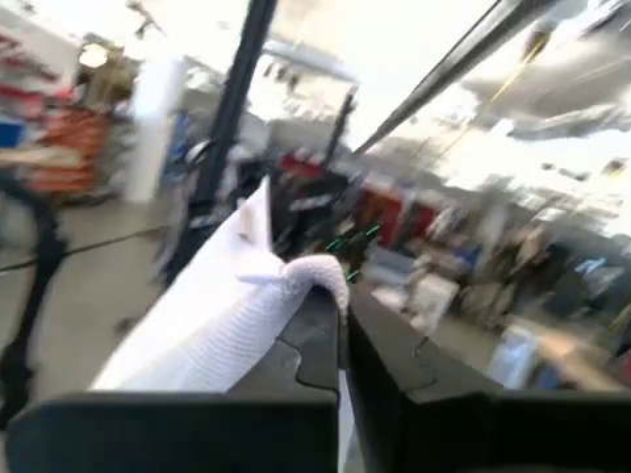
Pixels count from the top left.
Between the spot at pixel (154, 141) and the spot at pixel (13, 109), the one that comes first in depth is the spot at pixel (13, 109).
Measured from the camera, the spot at pixel (597, 266) is 423 centimetres away.
The depth of the spot at pixel (619, 254) minus the depth of the spot at pixel (243, 76) comes out to 361 centimetres.
The distance of the spot at pixel (627, 205) from the spot at pixel (154, 141) is about 449 centimetres.
